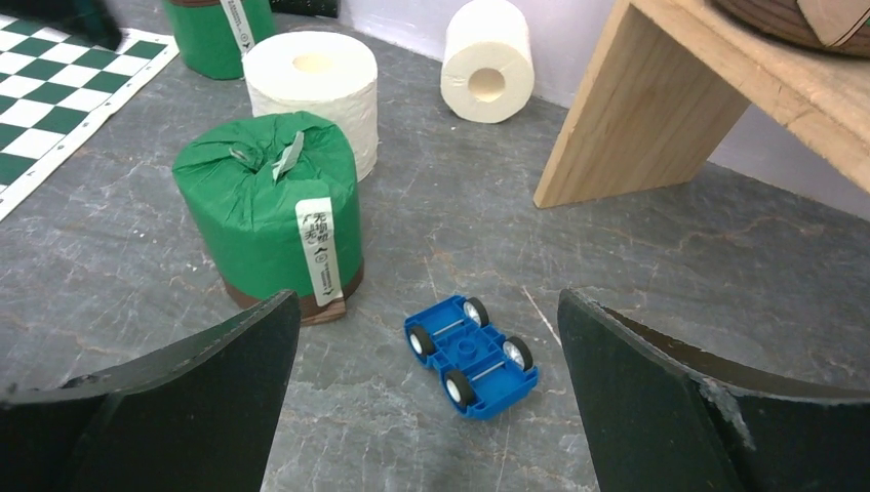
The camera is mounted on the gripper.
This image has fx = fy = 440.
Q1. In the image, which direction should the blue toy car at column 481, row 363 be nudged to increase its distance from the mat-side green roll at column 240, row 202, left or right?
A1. right

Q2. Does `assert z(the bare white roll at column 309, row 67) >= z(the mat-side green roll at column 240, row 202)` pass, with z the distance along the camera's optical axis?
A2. yes

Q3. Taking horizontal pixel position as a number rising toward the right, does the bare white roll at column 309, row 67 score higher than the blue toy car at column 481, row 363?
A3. no

